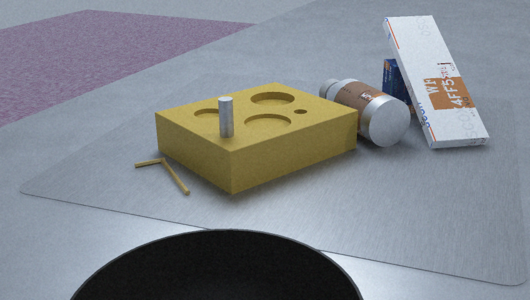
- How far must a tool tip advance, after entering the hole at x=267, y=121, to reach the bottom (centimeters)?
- 0.4 centimeters.
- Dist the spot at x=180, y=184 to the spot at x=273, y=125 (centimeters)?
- 10.1 centimeters.
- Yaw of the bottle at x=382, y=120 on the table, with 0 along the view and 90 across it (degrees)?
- 24 deg.
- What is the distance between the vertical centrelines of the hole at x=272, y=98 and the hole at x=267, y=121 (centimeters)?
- 6.6 centimeters.
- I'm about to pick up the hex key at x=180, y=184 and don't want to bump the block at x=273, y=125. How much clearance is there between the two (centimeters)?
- 0.9 centimeters.
